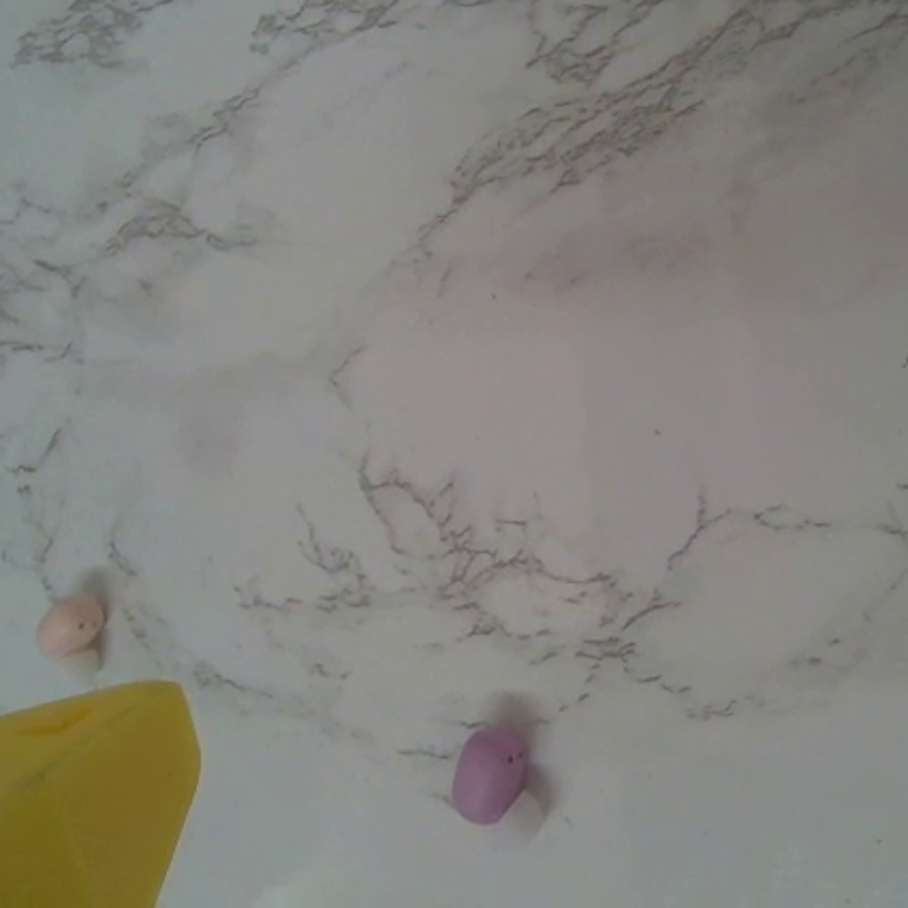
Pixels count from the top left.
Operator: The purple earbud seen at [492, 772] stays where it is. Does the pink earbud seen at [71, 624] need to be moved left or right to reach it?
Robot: right
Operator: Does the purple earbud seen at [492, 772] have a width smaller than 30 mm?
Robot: yes
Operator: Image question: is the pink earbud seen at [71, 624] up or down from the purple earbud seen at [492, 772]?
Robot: up
